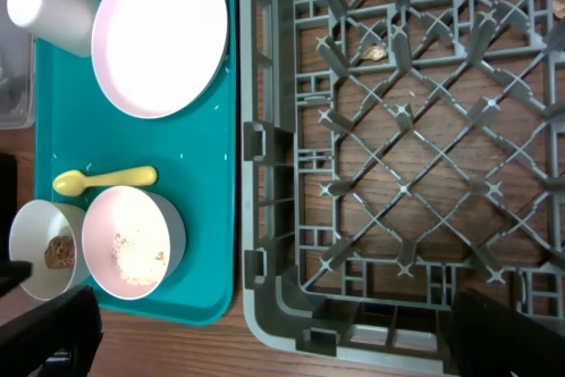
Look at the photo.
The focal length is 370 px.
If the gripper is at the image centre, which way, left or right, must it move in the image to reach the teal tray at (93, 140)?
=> left
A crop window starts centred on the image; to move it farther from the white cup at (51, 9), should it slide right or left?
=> right
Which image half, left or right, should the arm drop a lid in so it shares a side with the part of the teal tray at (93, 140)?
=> left
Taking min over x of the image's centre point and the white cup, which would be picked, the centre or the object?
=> the object
